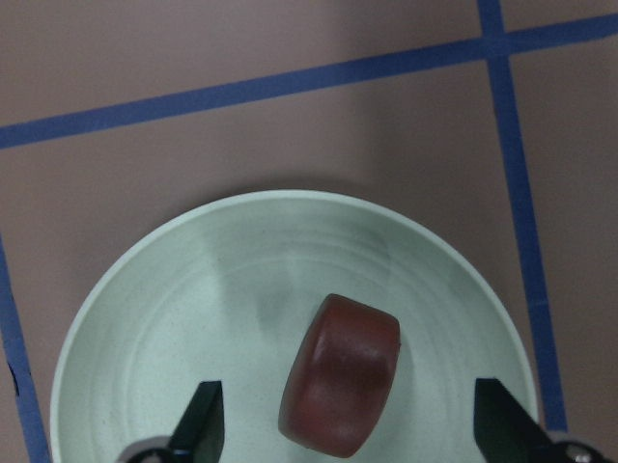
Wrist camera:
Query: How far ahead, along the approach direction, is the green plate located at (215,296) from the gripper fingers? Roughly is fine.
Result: roughly 4 centimeters
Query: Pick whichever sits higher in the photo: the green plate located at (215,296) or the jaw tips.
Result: the green plate located at (215,296)
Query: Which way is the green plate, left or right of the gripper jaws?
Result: left
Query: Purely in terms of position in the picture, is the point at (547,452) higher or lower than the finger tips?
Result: lower
